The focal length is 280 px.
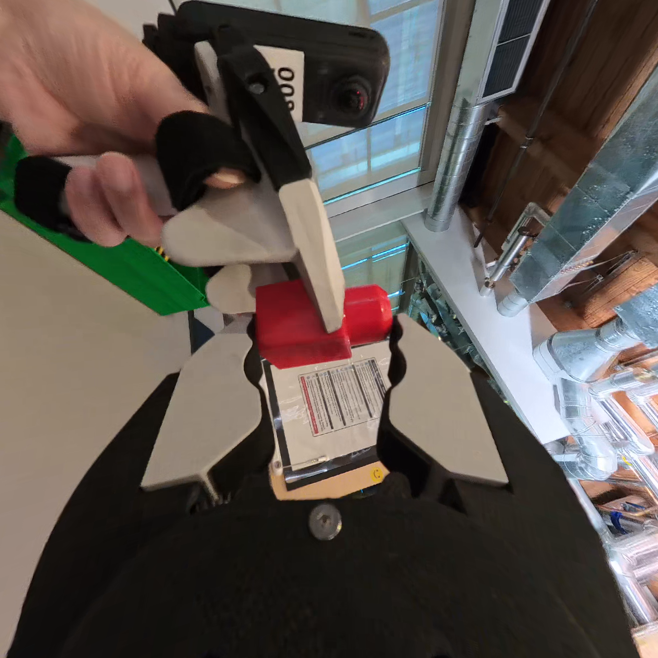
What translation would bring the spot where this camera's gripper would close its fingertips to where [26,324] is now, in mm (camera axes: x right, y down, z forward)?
(-317, 2, 146)

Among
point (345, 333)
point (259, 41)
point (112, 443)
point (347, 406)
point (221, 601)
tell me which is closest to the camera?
point (221, 601)

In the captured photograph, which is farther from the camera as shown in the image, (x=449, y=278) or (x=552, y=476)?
(x=449, y=278)

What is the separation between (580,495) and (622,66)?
343.8cm

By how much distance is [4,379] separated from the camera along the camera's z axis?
256mm

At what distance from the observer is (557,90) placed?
89.81 inches

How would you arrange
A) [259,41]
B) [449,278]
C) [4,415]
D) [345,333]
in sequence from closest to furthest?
[345,333] → [259,41] → [4,415] → [449,278]

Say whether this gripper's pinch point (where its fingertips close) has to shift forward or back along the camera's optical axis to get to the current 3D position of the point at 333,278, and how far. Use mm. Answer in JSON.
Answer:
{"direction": "back", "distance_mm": 40}

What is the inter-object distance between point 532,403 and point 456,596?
124.87 inches

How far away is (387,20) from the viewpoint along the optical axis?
2.251 meters

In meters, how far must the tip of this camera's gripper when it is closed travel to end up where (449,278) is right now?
3.421

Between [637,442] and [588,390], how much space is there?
42.3 cm

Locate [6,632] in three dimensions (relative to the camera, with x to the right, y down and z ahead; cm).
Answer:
(-24.0, 22.6, 20.5)

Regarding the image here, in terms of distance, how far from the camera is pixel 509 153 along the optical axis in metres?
2.906

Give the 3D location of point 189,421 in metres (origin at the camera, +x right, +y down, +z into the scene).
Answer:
(-0.037, 0.025, 0.074)

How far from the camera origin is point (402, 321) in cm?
11.6

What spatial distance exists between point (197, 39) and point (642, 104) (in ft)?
6.874

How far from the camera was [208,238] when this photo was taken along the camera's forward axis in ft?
0.330

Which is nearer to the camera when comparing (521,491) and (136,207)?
(521,491)

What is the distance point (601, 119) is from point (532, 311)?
5.312 feet

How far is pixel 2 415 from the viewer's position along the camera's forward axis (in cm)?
24.6

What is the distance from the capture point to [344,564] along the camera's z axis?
0.045 meters

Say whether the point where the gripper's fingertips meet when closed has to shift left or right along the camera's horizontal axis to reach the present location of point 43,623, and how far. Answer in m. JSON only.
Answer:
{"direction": "left", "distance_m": 0.042}

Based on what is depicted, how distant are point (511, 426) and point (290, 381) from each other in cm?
51.5

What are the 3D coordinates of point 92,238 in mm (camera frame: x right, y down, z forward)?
(-113, -43, 132)

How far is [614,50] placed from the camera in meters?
1.849

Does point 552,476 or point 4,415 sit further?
point 4,415
